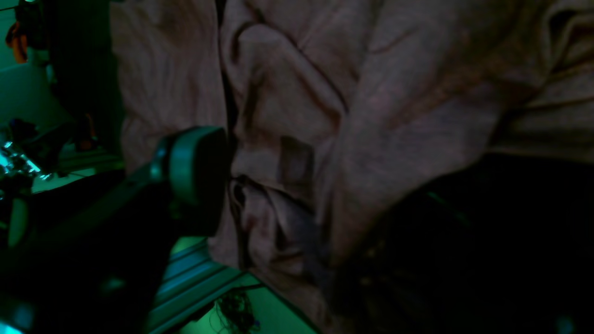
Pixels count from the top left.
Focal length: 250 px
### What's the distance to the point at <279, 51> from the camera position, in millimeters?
About 105 mm.

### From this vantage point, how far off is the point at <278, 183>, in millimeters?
About 130 mm.

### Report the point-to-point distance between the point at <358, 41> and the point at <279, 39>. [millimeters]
About 35 mm.

